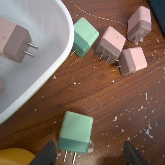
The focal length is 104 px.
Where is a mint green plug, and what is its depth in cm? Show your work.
Pixel: (75, 132)
Edge pixels: (59, 134), (89, 142)
Size in pixels = √((89 − 59)² + (142 − 134)²) = 31 px
Real size ≈ 4.2 cm
Depth = focal length × real size / size in pixels = 104 × 4.2 / 31 = 14.1 cm
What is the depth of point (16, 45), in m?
0.132
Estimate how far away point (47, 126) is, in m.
0.152
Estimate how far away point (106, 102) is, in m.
0.186
